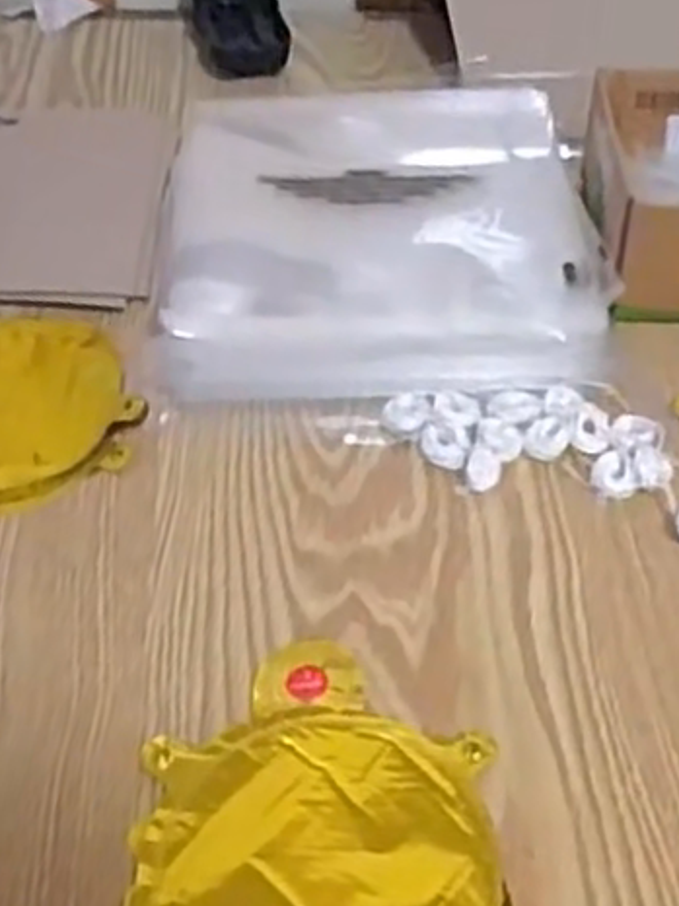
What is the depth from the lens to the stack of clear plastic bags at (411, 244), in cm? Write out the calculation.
Edge pixels: (158, 288), (613, 288)
Actual size across the view ≈ 24.2 cm
Size in the image = 613 − 158 = 455 px
Focal length ≈ 1230 px
Distance from the camera = focal length × actual size ÷ size in the image = 1230 × 24.2 ÷ 455 = 65.4 cm
